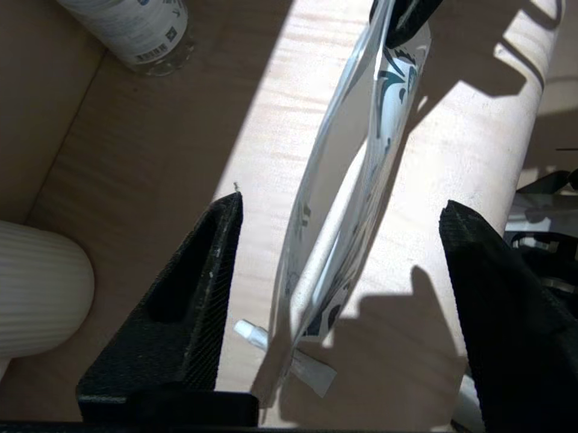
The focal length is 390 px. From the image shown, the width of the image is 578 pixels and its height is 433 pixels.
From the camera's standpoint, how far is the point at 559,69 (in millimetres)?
991

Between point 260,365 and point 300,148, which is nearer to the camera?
point 260,365

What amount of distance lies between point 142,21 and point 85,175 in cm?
12.9

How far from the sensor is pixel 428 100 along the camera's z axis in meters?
0.28

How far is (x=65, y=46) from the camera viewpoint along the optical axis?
1.053ft

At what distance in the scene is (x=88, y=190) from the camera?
32.4 centimetres

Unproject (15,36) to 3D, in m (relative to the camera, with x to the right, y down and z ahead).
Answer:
(-0.193, -0.127, 0.287)

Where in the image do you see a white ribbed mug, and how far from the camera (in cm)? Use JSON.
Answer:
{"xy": [2, 289], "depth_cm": 22.8}

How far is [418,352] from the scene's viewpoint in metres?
0.25

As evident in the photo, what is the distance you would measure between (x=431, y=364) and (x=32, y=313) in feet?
0.83

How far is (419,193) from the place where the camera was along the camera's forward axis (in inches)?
10.56

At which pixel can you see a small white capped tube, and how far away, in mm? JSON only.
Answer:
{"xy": [251, 333], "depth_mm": 268}

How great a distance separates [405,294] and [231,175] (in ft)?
0.51

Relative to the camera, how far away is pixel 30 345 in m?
0.27

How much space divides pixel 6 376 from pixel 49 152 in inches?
6.99

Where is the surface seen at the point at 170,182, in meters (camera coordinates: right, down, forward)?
(-0.092, -0.027, 0.311)

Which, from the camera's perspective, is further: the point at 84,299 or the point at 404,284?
the point at 84,299

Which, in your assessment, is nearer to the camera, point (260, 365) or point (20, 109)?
point (260, 365)

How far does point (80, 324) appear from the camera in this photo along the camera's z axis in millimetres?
298
